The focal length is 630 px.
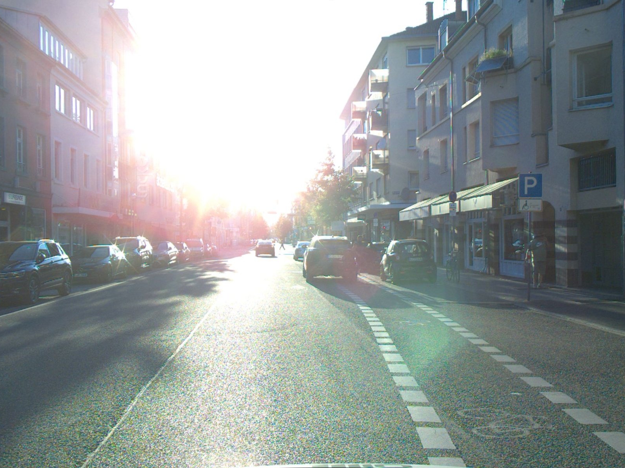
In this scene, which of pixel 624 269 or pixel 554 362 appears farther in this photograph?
pixel 624 269

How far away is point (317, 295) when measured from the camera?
705 inches

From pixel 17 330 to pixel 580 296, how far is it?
44.0 feet

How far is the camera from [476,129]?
94.5 ft

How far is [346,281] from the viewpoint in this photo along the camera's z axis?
23951 mm

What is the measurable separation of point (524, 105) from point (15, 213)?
21616mm

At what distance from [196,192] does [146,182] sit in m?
4.14

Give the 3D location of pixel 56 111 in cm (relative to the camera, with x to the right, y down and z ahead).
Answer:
(-1291, -589, 3218)

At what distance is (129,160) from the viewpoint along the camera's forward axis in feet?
159

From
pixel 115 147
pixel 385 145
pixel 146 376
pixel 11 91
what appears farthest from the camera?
pixel 385 145

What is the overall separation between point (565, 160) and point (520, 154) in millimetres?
3587

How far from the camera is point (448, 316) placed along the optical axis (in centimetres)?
1310

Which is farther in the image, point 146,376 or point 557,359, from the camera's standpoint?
point 557,359

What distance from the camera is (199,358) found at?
833 centimetres

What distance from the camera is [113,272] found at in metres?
26.1

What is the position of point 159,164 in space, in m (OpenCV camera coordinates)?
(-14.65, -6.33, 60.72)

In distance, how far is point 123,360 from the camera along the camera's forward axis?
823cm

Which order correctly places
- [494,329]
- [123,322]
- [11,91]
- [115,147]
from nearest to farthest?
1. [494,329]
2. [123,322]
3. [11,91]
4. [115,147]

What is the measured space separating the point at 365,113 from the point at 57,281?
151 feet

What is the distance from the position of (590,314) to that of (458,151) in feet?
60.9

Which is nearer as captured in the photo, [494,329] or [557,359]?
[557,359]

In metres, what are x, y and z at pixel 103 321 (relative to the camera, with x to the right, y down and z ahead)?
(-4.10, 1.64, 12.49)

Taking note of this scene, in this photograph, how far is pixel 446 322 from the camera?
12.0m
